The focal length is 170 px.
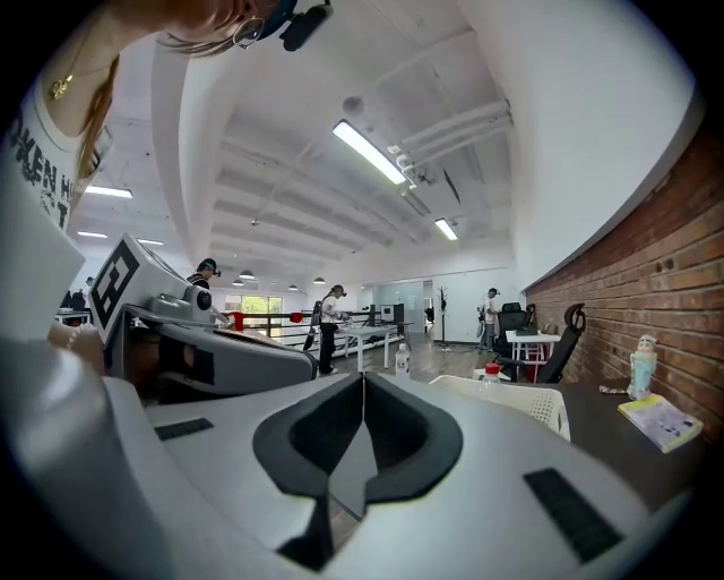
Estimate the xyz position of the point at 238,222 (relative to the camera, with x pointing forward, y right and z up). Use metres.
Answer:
(4.226, -3.760, 1.980)

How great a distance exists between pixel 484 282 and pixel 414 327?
8.676 feet

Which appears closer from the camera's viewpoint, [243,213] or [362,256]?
[243,213]

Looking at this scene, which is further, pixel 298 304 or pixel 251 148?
pixel 298 304

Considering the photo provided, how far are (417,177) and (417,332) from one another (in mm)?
4716

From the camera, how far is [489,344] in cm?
367.2

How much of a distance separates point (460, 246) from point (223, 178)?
6267mm

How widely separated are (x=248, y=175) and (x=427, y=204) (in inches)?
135.54

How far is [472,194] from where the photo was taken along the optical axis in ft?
8.926

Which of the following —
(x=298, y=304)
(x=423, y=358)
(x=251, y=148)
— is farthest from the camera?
(x=298, y=304)

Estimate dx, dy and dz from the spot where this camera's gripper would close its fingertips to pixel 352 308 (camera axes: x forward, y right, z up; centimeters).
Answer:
(602.5, -41.5, -66.7)

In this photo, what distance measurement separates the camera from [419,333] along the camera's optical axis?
17.965 ft

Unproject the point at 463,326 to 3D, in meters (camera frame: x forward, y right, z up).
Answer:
(4.527, 2.909, -1.113)

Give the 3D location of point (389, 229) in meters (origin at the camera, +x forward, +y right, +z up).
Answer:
(5.313, 0.833, 1.927)

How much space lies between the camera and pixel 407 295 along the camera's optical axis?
5.848m

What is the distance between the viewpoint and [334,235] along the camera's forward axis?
5782 mm

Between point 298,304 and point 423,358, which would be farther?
point 298,304

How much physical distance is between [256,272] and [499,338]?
7639 mm

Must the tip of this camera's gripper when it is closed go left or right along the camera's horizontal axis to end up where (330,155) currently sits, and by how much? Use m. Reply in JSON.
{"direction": "left", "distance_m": 0.521}

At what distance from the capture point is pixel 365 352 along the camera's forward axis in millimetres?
4364

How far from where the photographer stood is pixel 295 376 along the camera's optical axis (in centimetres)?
9.2

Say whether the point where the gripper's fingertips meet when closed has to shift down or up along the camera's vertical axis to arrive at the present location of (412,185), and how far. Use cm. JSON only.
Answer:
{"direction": "up", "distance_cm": 154.2}

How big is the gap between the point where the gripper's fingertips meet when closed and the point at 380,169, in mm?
2470

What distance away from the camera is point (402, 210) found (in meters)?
3.991

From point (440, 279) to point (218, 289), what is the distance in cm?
831.4

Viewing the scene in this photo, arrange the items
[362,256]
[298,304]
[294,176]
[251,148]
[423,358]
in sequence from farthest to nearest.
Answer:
[362,256]
[298,304]
[423,358]
[294,176]
[251,148]

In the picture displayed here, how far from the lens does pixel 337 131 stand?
1.387 metres
